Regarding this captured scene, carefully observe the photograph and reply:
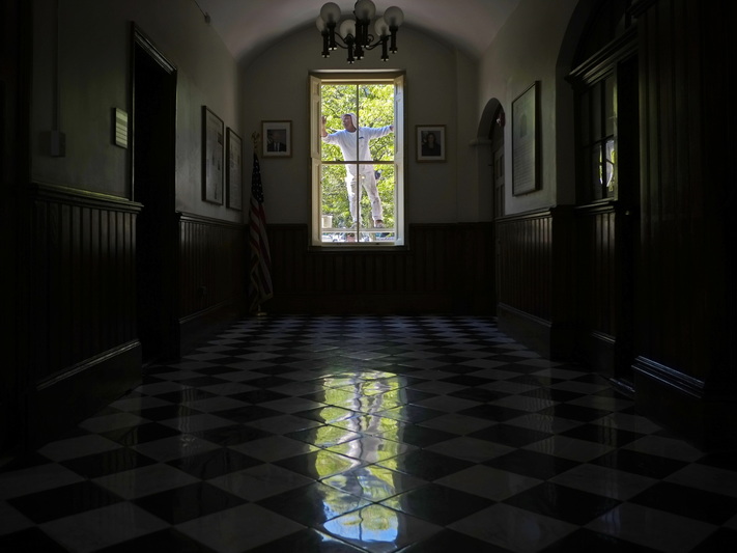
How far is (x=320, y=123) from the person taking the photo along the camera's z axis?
361 inches

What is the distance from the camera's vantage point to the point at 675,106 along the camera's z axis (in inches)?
123

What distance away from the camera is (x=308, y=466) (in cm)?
263

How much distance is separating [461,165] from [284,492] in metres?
7.12

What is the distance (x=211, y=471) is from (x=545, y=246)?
3.70m

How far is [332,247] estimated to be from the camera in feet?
29.9

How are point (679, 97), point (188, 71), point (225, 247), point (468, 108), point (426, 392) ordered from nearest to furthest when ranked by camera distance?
point (679, 97)
point (426, 392)
point (188, 71)
point (225, 247)
point (468, 108)

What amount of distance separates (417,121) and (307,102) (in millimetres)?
1487

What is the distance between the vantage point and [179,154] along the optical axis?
556 cm

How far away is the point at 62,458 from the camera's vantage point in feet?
9.00

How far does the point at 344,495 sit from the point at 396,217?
23.4ft

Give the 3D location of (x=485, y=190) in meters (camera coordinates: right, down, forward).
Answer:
(1.53, -1.12, 8.86)

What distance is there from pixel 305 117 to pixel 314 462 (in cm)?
696

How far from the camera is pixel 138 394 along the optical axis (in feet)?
13.1

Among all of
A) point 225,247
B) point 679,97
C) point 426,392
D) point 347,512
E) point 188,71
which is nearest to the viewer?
point 347,512

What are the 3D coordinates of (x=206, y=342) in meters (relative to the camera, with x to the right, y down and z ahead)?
(-1.49, 0.61, 6.21)

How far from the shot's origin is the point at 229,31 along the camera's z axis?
740 centimetres

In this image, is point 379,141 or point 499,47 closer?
point 499,47

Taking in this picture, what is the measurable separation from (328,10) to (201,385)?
159 inches

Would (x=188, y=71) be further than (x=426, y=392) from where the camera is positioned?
Yes

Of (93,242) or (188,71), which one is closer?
(93,242)

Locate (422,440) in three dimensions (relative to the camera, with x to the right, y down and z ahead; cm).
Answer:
(24, 72, 300)

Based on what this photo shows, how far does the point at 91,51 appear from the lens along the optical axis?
3702 millimetres
